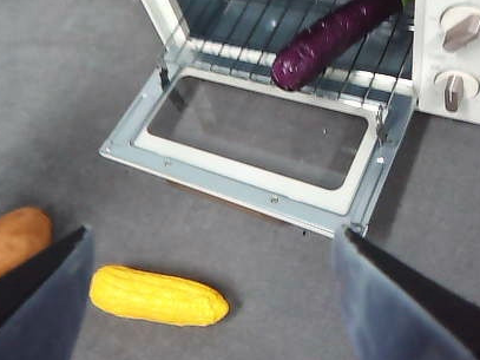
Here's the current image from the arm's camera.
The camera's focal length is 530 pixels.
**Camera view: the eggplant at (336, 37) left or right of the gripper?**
Right

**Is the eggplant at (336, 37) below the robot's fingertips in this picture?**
No

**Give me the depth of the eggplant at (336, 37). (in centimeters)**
Around 47.2 cm

